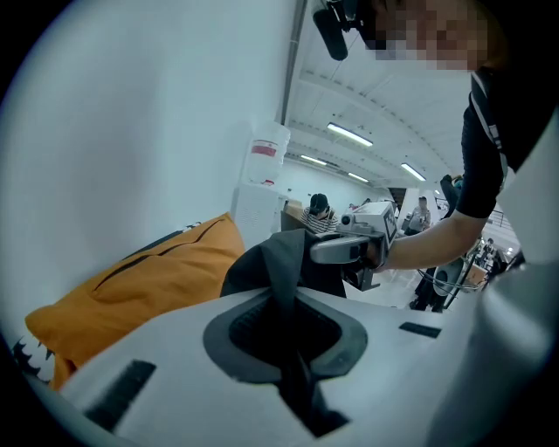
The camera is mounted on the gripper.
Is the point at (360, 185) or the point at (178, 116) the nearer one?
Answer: The point at (178, 116)
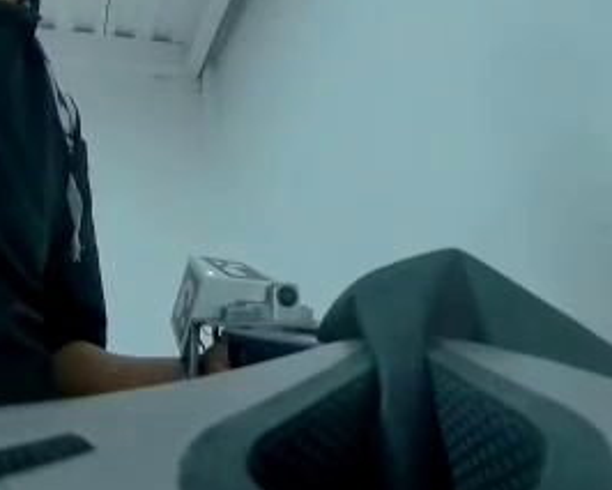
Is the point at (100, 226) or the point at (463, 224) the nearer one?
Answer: The point at (463, 224)
